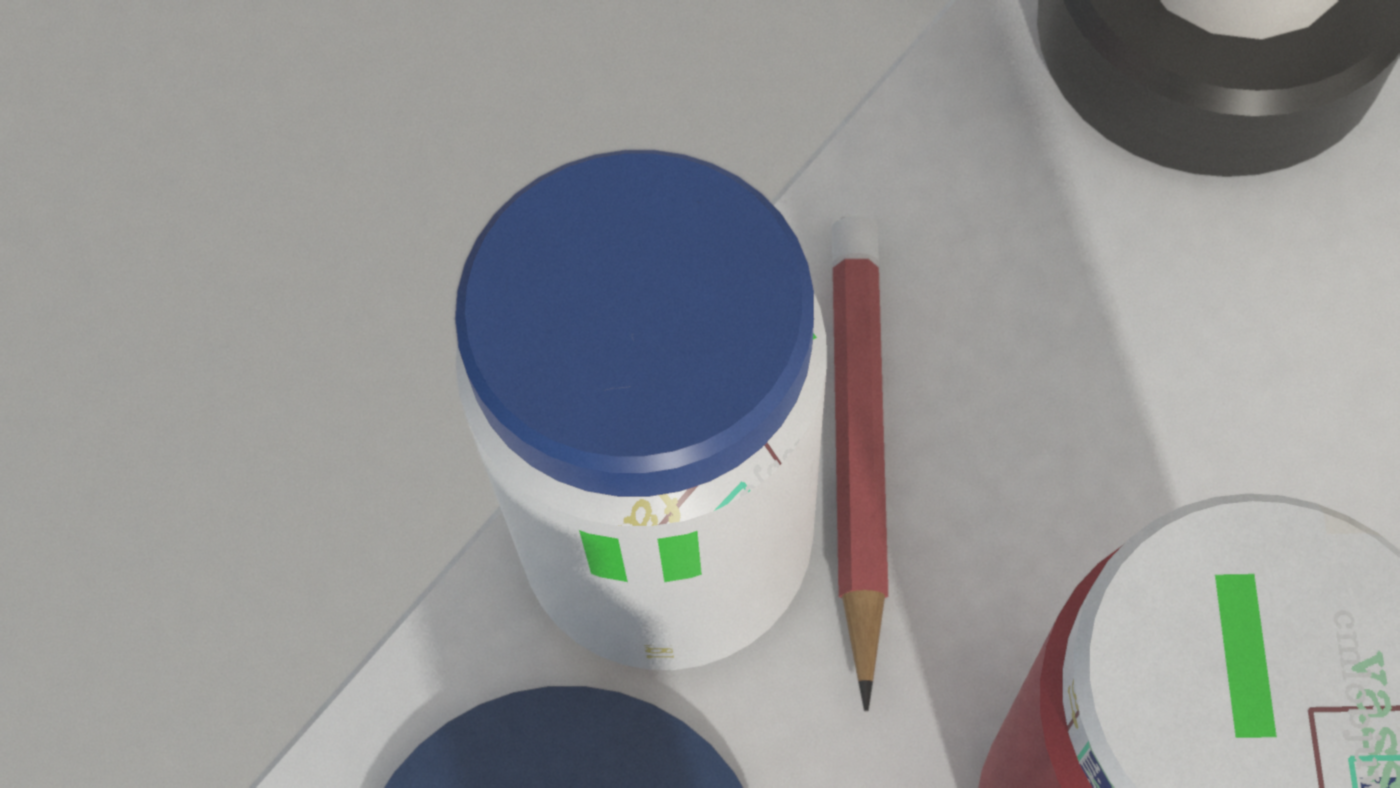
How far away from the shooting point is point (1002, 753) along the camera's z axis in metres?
0.338

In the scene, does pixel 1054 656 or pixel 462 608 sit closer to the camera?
pixel 1054 656

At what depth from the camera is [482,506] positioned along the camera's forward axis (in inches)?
53.29

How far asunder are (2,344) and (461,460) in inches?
14.68

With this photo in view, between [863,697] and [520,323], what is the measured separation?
0.432 ft

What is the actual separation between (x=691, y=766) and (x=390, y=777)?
0.207 ft

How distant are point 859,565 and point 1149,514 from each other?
6.7 centimetres

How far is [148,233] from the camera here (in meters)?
1.453

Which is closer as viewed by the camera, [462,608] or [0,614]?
[462,608]

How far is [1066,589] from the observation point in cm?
40.2

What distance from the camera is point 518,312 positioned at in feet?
0.989

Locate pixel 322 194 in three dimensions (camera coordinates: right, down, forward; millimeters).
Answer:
(-299, -158, 1462)

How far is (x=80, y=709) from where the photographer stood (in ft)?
4.272

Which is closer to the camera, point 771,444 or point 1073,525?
point 771,444

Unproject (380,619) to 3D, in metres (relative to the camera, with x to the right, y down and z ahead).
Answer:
(-0.229, 0.161, 1.322)

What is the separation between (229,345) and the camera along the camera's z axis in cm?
141.2

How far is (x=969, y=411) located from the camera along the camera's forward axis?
0.420m
